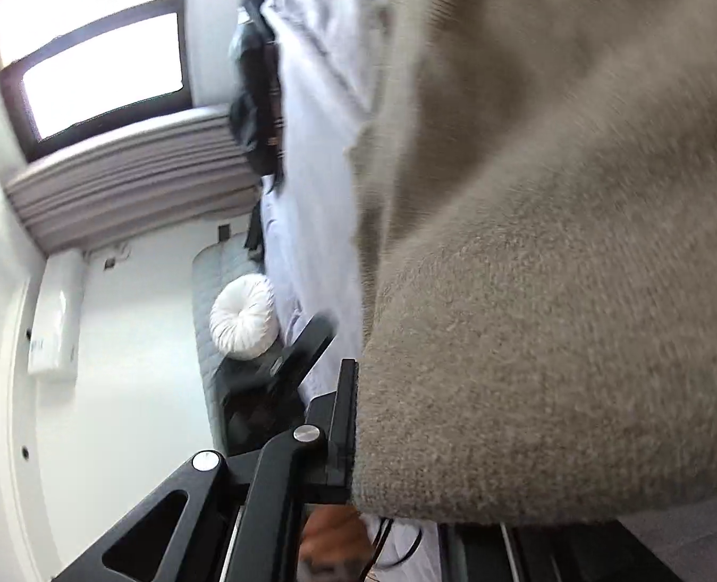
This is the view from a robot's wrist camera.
[request] camera to the round white cushion longer than camera to the surface at (99, 266)? (Y/N)
[reply] N
[request] How far is the surface at (478, 74) from where the picture was taken?
[reply] Approx. 0.3 feet
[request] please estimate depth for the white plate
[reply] No white plate in this image
